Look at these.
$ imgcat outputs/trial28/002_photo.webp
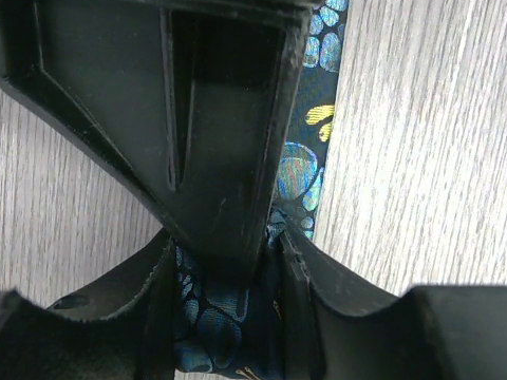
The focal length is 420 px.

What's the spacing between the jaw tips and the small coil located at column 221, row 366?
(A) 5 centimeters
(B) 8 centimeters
A

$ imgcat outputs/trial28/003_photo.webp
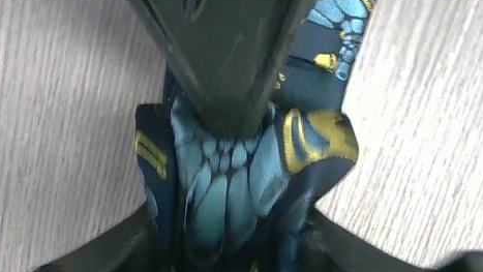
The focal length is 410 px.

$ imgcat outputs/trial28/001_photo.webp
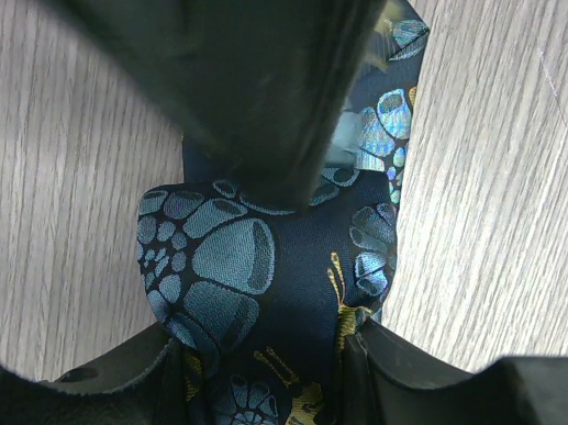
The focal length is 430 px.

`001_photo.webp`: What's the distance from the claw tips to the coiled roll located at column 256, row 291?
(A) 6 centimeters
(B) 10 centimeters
A

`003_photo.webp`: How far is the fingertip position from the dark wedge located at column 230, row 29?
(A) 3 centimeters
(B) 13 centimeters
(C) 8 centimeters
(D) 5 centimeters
C

